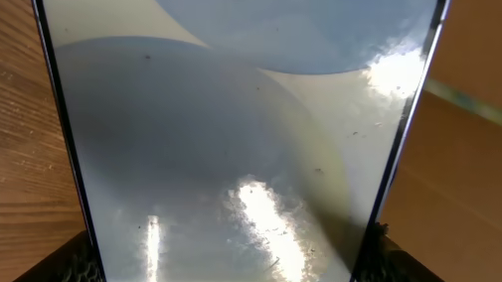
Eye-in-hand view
> How far am I from the phone seen at [245, 154], measured at the fingertips? Tell me briefly.
Right now, the phone seen at [245, 154] is 1.5 inches from the gripper tips.
